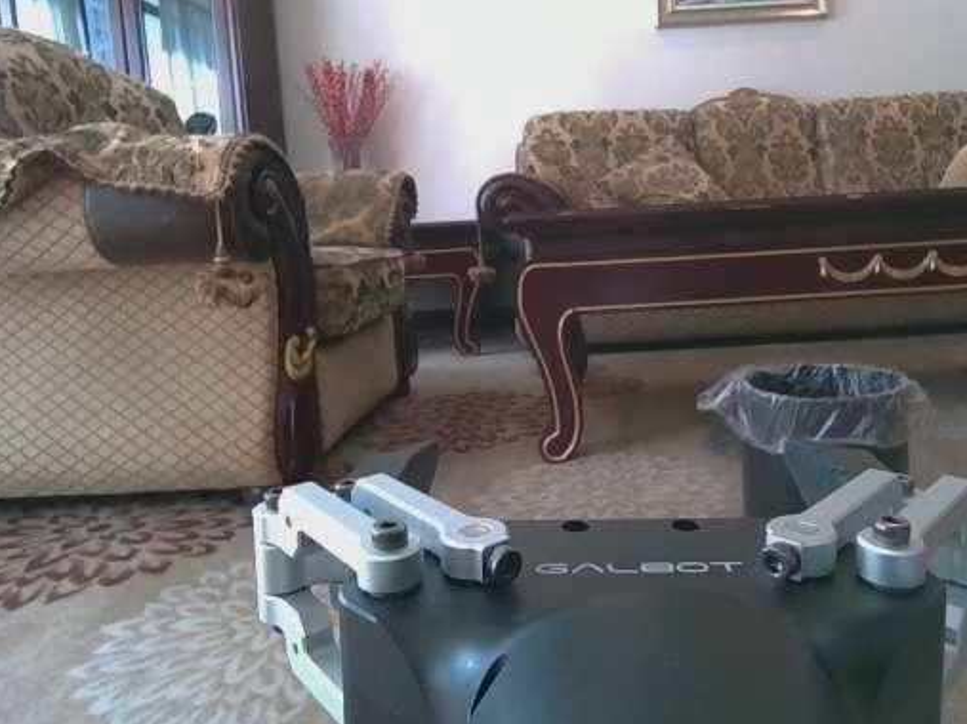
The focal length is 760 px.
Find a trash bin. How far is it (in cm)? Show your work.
Location: (807, 404)
Opposite edges: (744, 447), (919, 385)
Span in the image = √((919 − 744)² + (447 − 385)²) = 186 px
True span ≈ 23.3 cm
Distance from the camera = focal length × true span / span in the image = 760 × 23.3 / 186 = 95.2 cm
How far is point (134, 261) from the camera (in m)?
1.23
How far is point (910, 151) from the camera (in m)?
3.17
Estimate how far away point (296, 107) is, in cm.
354.0
